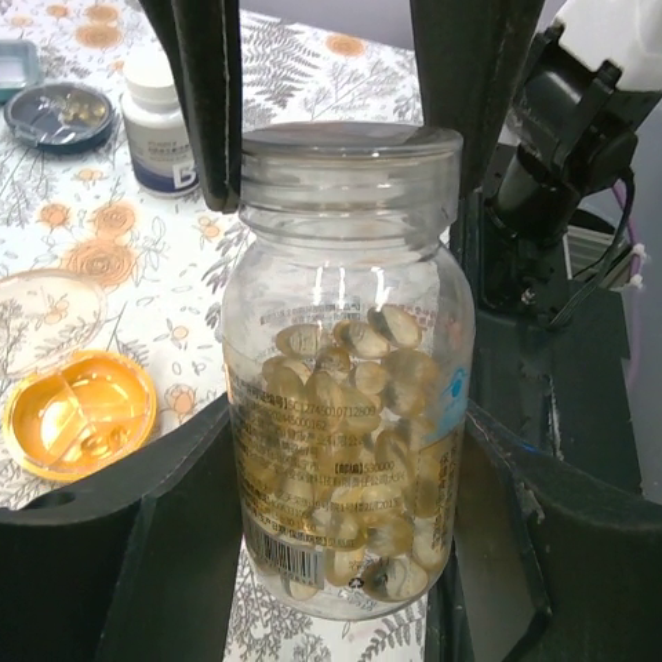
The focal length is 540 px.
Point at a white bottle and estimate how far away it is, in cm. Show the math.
Location: (162, 155)
Opposite edges: (135, 51), (171, 196)
Span in pixels = √((171 - 135)² + (196 - 51)²) = 149 px
Real span ≈ 9.5 cm
Depth = focal length × real span / span in pixels = 540 × 9.5 / 149 = 34.4 cm
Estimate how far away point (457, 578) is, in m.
0.284
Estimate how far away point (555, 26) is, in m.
0.320
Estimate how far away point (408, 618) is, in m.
0.267
